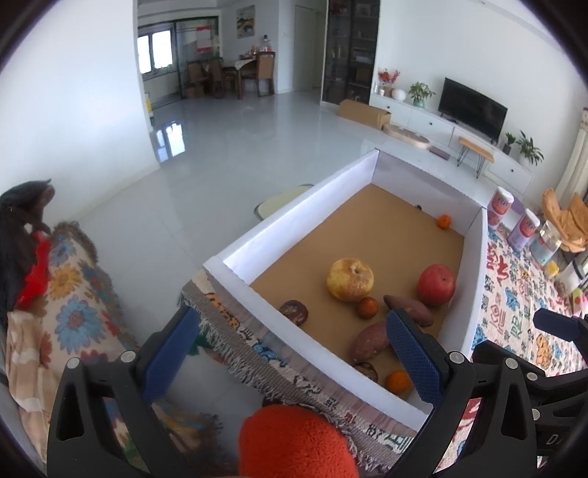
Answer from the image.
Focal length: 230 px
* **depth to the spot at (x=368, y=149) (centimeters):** 192
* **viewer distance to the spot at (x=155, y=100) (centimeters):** 356
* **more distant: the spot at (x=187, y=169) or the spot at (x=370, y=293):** spot at (x=187, y=169)
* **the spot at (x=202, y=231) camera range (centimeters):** 115
